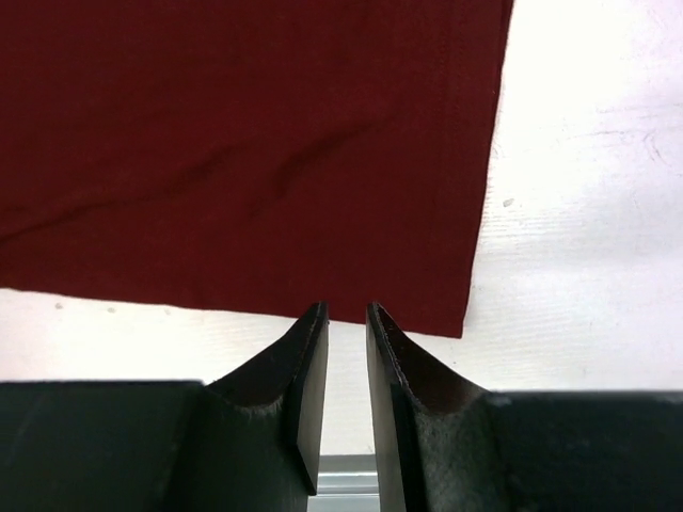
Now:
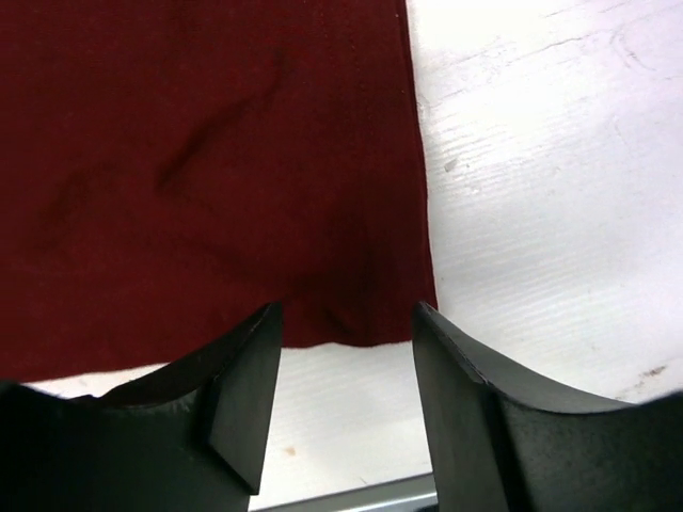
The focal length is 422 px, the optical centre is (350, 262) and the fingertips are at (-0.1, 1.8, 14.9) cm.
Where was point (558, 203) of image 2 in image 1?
[581, 249]
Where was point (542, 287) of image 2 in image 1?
[555, 312]
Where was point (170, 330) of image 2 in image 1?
[247, 285]
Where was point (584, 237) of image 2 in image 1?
[595, 279]
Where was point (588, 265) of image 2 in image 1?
[594, 302]
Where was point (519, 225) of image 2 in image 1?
[548, 260]
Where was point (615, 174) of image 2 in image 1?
[628, 235]
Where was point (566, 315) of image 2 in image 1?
[568, 339]
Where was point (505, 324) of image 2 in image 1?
[519, 336]
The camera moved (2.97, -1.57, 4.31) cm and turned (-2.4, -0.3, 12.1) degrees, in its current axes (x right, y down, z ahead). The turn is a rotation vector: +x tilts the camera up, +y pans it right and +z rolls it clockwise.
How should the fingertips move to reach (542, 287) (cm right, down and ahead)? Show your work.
Same point in image 1: (555, 312)
Lens distortion: small
Corrected for the turn = (555, 312) rotated by (2.4, 0.3, -12.1) degrees = (561, 250)
Parallax in y = 250 - 287 = -37 px
Pixels from centre = 250 - 262 = -12 px
Depth = (focal length × move down - pixels from centre × move ahead) / parallax = (422 × (-1.57) - (-12) × 4.31) / (-37) = (-662.54 - (-51.72)) / (-37) = -610.82 / (-37) = 16.5 cm
Right of the camera = (x - centre x) × depth / focal length = (542 - 350) × 16.5 / 422 = 7.5 cm
Down from the camera = (y - centre y) × depth / focal length = (287 - 262) × 16.5 / 422 = 1.0 cm
From the fingertips = (right, down, depth) - fingertips = (7.5, 1.0, 16.5) - (-0.1, 1.8, 14.9) = (7.6, -0.8, 1.6) cm
Would closing now pinch that exact spot? no
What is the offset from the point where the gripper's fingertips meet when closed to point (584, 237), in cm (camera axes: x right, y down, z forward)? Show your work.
Same point in image 1: (595, 279)
Lens distortion: small
Corrected for the turn = (595, 279) rotated by (2.4, 0.3, -12.1) degrees = (595, 209)
Parallax in y = 209 - 237 = -28 px
Pixels from centre = 209 - 262 = -53 px
Depth = (focal length × move down - pixels from centre × move ahead) / parallax = (422 × (-1.57) - (-53) × 4.31) / (-28) = (-662.54 - (-228.43)) / (-28) = -434.11 / (-28) = 15.5 cm
Right of the camera = (x - centre x) × depth / focal length = (584 - 350) × 15.5 / 422 = 8.6 cm
Down from the camera = (y - centre y) × depth / focal length = (237 - 262) × 15.5 / 422 = -0.9 cm
From the fingertips = (right, down, depth) - fingertips = (8.6, -0.9, 15.5) - (-0.1, 1.8, 14.9) = (8.7, -2.7, 0.6) cm
Would closing now pinch that exact spot? no
